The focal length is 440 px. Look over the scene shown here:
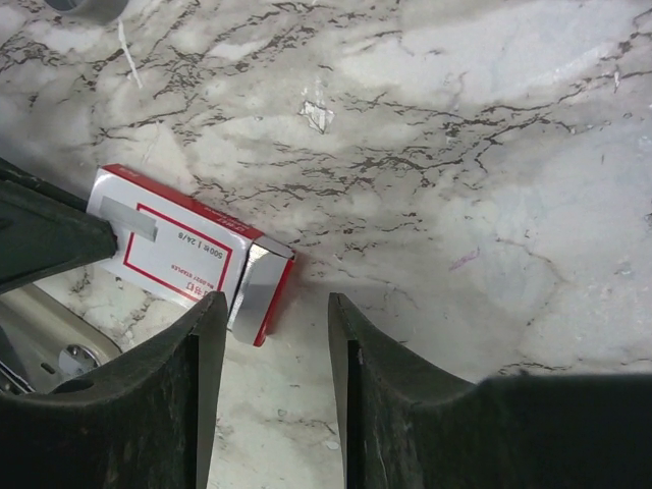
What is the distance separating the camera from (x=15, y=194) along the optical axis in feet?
0.482

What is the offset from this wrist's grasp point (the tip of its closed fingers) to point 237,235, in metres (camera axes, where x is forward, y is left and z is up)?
(0.009, 0.016, 0.023)

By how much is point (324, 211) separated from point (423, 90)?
0.049 meters

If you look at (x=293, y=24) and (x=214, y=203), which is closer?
(x=293, y=24)

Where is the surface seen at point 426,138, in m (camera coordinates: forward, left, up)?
(0.136, -0.030, 0.032)

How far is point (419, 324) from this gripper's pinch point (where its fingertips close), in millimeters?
47

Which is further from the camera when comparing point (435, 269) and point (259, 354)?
point (259, 354)

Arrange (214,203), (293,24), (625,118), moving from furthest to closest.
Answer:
(214,203) → (293,24) → (625,118)

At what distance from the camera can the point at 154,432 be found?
2.67 inches

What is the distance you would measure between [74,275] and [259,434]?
0.112 m

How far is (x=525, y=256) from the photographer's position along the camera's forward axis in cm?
13.5

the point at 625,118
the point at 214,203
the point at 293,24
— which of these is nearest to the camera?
the point at 625,118

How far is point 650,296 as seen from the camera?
0.127 metres

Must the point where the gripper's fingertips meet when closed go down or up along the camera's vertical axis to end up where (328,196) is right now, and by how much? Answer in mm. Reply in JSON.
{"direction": "up", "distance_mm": 36}

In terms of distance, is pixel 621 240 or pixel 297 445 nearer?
pixel 621 240

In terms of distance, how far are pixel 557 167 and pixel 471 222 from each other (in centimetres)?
2.7

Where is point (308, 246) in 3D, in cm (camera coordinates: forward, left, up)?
(15.7, 0.7, -0.1)

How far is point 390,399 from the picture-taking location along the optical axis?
0.062 m

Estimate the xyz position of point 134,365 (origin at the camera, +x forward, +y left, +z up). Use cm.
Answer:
(8.3, 3.7, -2.4)

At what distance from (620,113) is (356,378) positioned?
0.099 meters

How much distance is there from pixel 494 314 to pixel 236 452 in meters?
0.126

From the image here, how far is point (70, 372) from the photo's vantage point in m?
0.197

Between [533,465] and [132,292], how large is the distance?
0.187 meters

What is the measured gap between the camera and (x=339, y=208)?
150mm

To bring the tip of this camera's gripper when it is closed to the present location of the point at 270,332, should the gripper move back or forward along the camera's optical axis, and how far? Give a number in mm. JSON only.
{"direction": "forward", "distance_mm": 22}

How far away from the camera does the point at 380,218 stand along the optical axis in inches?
5.76

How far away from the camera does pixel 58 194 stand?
16.6cm
